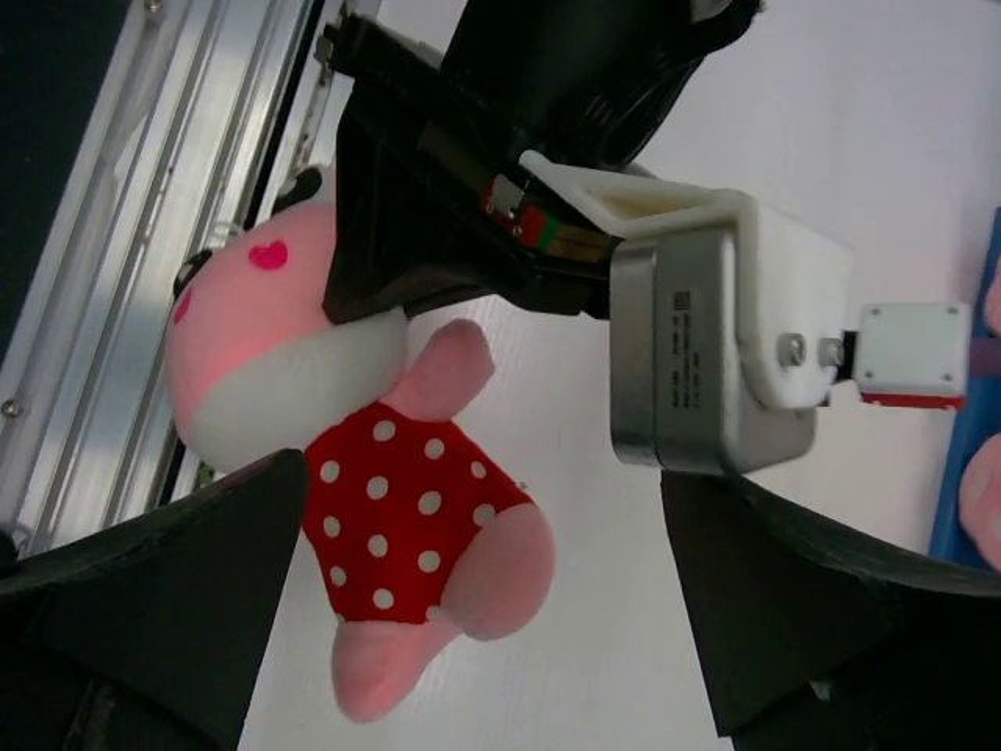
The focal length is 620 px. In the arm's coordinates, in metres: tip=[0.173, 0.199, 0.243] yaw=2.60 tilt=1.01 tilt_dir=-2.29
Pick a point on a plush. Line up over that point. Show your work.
Plush: pixel (432, 546)
Spot straight below the gripper: (434, 458)
Gap right in the picture ≈ -0.002 m
Gap up in the picture ≈ -0.030 m
Picture right, in the arm's axes = (cos(yaw), sin(yaw)) = (cos(2.60), sin(2.60)) = (-0.857, 0.516)
Picture up, in the arm's axes = (-sin(yaw), cos(yaw)) = (-0.516, -0.857)
Move = gap right × picture right + gap up × picture up = -0.002 × (-0.857, 0.516) + (-0.030) × (-0.516, -0.857) = (0.017, 0.025) m
Goal = tip + move = (0.173, 0.199) + (0.017, 0.025) = (0.190, 0.224) m
Length of the move = √(0.017² + 0.025²) = 0.030 m
Lined up before moving (within 0.02 m)? 0.030 ≥ 0.02, so no
